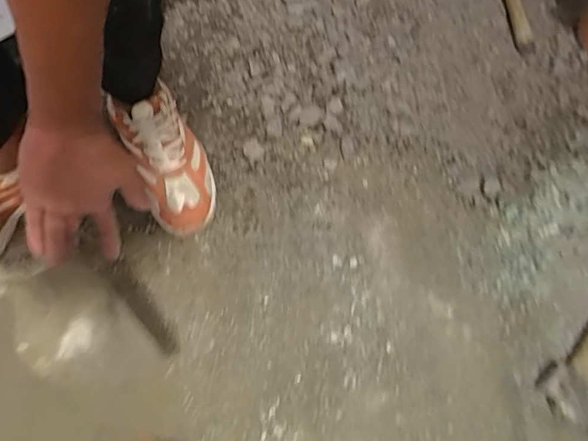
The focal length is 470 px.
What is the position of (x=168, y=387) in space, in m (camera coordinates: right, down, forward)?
(-0.167, 0.222, 0.602)

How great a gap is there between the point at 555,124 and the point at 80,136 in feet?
2.602

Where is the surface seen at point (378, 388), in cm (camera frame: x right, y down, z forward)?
(10.7, 22.0, 64.2)

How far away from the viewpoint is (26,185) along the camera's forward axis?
1.389 ft

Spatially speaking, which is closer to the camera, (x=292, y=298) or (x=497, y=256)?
(x=292, y=298)

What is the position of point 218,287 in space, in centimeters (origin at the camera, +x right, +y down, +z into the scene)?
(-11.1, 9.8, 67.4)

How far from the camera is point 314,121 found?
0.812 metres

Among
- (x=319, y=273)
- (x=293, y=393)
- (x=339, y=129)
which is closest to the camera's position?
(x=293, y=393)

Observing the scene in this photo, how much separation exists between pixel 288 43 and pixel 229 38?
0.365 ft

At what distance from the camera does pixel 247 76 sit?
838 mm

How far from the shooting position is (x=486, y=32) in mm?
939

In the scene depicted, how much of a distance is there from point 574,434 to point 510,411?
7.7 cm

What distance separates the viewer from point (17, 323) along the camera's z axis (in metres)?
0.335

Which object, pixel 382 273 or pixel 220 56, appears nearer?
pixel 382 273

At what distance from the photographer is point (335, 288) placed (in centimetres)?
69.5

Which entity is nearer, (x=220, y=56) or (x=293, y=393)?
(x=293, y=393)

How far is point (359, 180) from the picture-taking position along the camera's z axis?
0.782 meters

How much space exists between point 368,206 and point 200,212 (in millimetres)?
268

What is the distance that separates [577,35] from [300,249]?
69.7cm

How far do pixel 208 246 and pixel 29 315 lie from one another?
374mm

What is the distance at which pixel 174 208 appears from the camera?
0.660m

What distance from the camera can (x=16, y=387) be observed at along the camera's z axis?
15.04 inches

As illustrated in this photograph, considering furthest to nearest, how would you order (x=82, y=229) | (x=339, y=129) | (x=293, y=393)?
(x=339, y=129), (x=293, y=393), (x=82, y=229)
